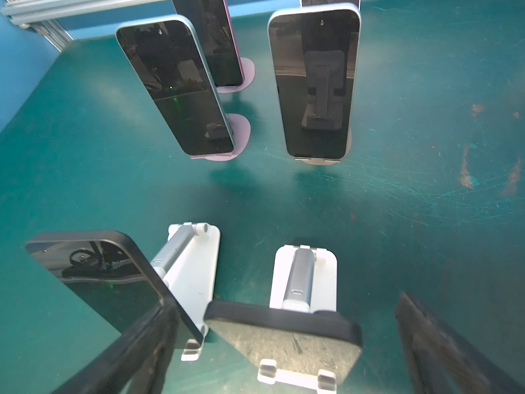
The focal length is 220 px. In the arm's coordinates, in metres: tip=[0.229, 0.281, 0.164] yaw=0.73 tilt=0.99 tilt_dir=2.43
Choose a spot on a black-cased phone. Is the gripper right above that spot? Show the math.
Black-cased phone: at (284, 340)
Where the gripper would land: (280, 306)
Offset right in the picture ≈ -0.001 m
Offset up in the picture ≈ -0.013 m
Picture right, in the arm's axes = (cos(yaw), sin(yaw)) = (cos(0.73), sin(0.73)) = (0.745, 0.667)
Picture up, in the arm's axes = (-sin(yaw), cos(yaw)) = (-0.667, 0.745)
Move = offset right * picture right + offset up * picture up = -0.001 * (0.745, 0.667) + (-0.013) * (-0.667, 0.745) = (0.008, -0.010) m
Goal = tip + move = (0.229, 0.281) + (0.008, -0.010) = (0.237, 0.271) m
Length of the move = sqrt(0.008^2 + (-0.010)^2) = 0.013 m
Lined up (within 0.02 m)? 0.013 < 0.02, so yes
